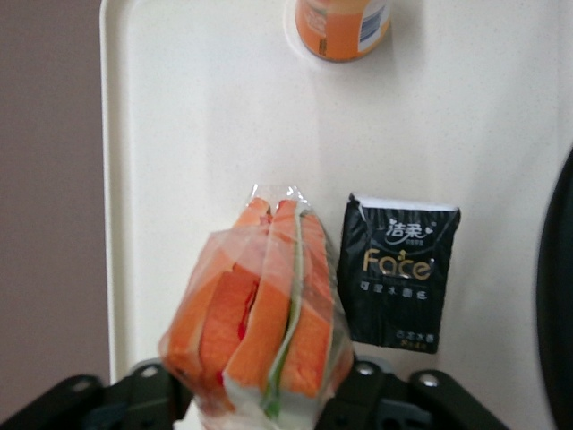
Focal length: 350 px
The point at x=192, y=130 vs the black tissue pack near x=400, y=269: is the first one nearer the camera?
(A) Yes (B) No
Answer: (B)
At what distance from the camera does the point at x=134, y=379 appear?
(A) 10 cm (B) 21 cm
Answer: (A)
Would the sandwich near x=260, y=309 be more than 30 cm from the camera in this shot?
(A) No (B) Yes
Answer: (A)
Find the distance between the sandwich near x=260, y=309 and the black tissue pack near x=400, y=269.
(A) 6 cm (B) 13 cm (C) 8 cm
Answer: (C)
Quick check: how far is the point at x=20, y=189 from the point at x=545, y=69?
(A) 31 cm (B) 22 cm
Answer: (A)
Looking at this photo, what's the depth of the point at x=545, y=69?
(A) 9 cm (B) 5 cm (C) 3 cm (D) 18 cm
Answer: (D)
